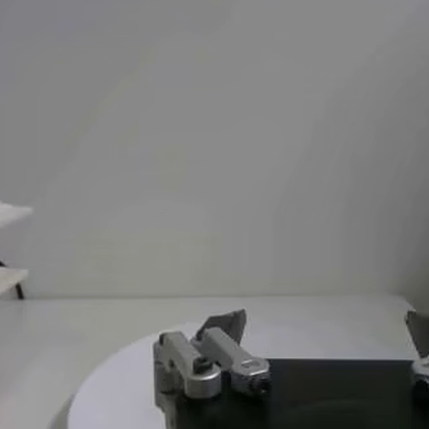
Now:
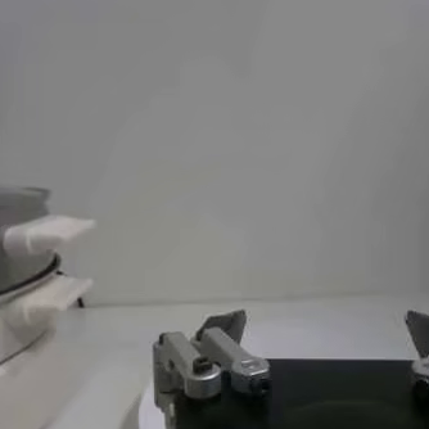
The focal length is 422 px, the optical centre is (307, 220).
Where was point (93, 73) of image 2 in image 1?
[43, 52]
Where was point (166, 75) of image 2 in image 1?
[122, 60]
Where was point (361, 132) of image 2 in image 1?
[321, 133]
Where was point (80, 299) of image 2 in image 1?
[18, 290]
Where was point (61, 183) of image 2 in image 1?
[2, 166]
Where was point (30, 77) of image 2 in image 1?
out of view
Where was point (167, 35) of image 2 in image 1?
[126, 18]
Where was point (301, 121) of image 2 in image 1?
[261, 117]
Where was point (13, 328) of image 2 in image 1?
out of view
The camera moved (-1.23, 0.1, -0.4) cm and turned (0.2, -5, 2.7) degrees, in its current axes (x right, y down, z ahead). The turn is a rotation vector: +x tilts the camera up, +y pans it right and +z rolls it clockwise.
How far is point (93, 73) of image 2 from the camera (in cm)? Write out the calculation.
In image 1: (43, 52)
Lens distortion: small
Corrected for the turn = (43, 52) rotated by (-0.2, 5, -2.7) degrees = (85, 73)
Parallax in x = 85 - 93 = -8 px, too small to triangulate
Depth ~ 65.1 cm
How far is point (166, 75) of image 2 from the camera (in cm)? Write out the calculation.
In image 1: (122, 60)
Lens distortion: small
Corrected for the turn = (122, 60) rotated by (-0.2, 5, -2.7) degrees = (158, 75)
Parallax in x = 158 - 166 = -8 px, too small to triangulate
Depth ~ 65.9 cm
